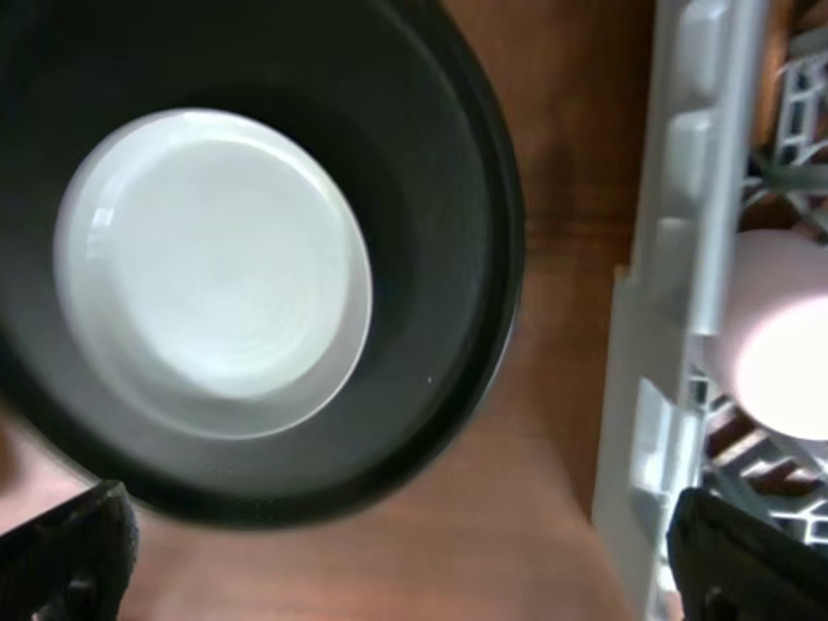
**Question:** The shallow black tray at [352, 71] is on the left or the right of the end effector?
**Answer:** left

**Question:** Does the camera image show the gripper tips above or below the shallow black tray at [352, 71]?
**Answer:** below

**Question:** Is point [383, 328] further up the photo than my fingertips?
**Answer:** yes

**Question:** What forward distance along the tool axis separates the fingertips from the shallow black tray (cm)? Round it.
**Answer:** 25

